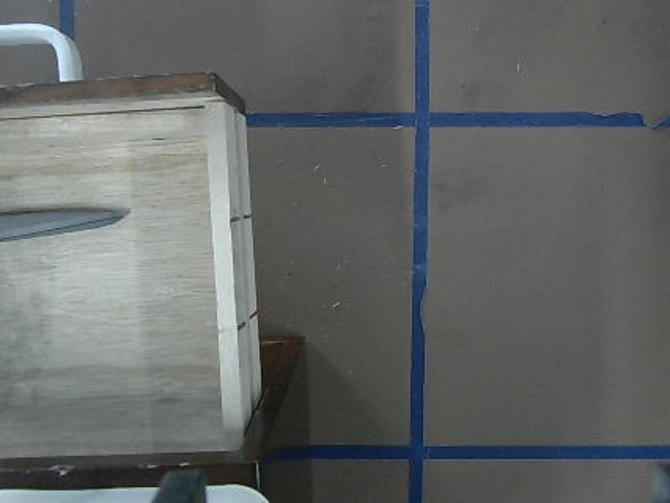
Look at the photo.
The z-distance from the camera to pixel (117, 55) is 0.50m.
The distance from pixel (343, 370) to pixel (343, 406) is 0.03m.
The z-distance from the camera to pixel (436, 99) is 0.50m.
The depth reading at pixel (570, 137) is 0.50m.
